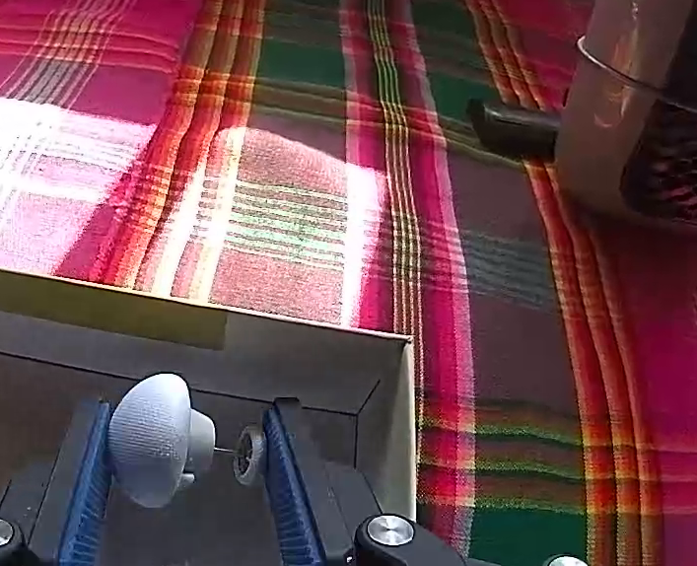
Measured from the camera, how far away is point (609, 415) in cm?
17.1

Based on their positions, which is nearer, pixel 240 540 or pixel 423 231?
pixel 240 540

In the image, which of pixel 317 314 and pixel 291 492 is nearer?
pixel 291 492

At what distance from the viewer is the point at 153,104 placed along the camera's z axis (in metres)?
0.20

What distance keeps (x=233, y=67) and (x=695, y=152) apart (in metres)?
0.18

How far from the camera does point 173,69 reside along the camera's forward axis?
222 millimetres

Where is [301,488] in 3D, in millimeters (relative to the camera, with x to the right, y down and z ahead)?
(-6, 31, 90)

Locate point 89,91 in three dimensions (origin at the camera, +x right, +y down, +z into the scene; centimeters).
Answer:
(-9.4, -7.2, 20.2)

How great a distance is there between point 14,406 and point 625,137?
0.20 m

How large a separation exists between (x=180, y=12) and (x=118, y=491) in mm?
218

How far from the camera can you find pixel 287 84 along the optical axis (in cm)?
23.1

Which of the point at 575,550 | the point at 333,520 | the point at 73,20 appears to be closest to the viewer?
the point at 333,520

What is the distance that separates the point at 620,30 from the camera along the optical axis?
176 millimetres

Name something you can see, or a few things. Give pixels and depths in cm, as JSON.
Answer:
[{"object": "box", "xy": [29, 300], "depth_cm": 11.6}, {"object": "pale grey mushroom-shaped knob", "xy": [154, 438], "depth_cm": 9.6}]

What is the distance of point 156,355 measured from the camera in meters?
0.13

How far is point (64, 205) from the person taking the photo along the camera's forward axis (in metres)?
0.17

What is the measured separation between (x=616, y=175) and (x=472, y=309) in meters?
0.07

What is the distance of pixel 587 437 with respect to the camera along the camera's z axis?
16.5cm
